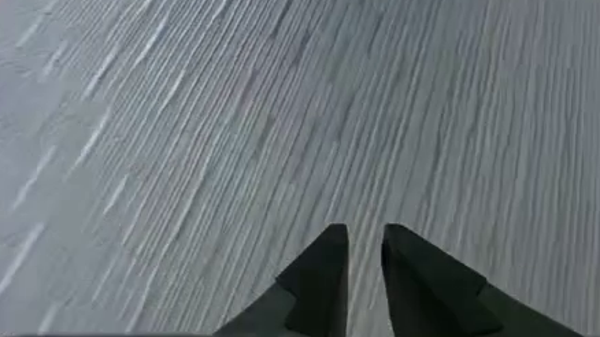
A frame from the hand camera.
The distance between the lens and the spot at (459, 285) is 7.1 cm.
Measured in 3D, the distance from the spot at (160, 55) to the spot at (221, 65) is 2.9 cm.
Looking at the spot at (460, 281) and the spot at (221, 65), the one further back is the spot at (221, 65).
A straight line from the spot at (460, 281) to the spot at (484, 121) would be 18.6 cm long.
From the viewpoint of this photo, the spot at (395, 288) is 9.2 cm away.
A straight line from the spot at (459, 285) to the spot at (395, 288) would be 2.3 cm long.
